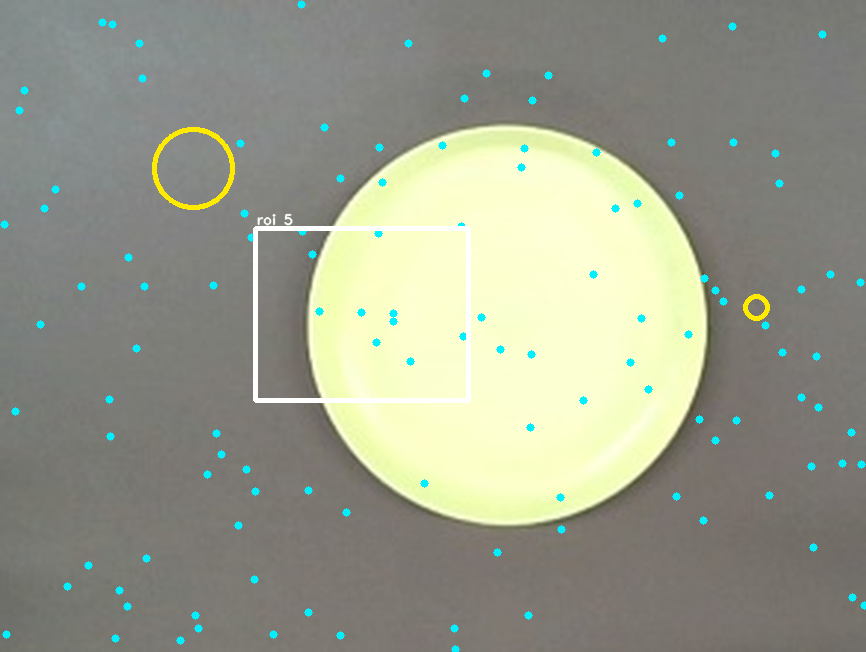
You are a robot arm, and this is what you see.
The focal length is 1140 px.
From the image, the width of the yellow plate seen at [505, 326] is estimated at 18.7 centimetres.
